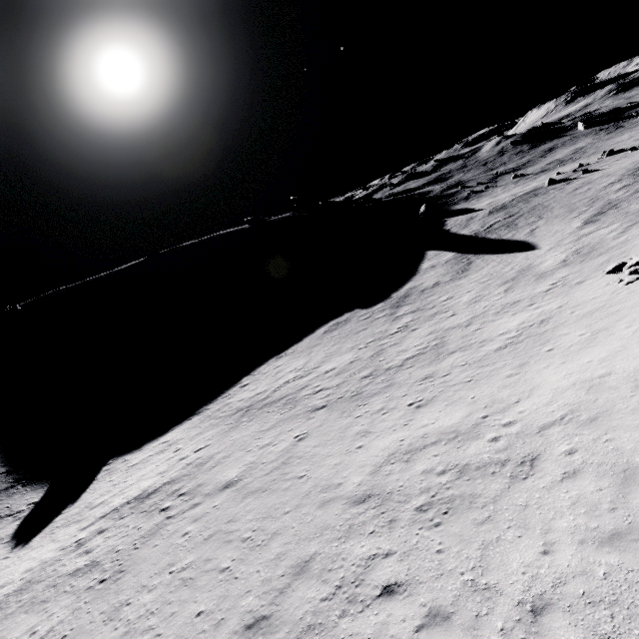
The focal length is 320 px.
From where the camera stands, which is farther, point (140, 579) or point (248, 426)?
point (248, 426)

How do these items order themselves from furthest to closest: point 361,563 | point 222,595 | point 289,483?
point 289,483
point 222,595
point 361,563

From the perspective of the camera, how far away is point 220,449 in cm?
2117

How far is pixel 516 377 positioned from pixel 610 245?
17.7 meters

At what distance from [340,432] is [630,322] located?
13.8 metres

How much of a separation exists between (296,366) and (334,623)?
888 inches

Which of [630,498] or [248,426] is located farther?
[248,426]

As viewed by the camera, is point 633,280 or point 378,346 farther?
point 378,346

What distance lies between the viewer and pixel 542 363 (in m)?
14.4

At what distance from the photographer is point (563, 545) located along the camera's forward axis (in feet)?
24.2

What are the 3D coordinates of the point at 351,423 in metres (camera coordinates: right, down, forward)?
(1.69, 5.45, 16.69)

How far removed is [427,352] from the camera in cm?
2102

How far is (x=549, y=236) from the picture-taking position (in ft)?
107

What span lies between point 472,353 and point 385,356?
20.9ft

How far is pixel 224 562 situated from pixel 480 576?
28.5ft

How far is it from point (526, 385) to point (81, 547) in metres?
24.3

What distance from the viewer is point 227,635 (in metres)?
9.00

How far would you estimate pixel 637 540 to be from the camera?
22.1 feet

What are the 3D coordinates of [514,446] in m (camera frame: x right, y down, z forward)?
(6.57, 4.29, 10.76)

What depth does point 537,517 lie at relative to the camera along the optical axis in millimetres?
8266

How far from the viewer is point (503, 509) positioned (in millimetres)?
8906

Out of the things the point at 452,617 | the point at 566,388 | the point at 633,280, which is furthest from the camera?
the point at 633,280

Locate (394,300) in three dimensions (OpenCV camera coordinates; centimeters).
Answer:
(872, -225, 3697)
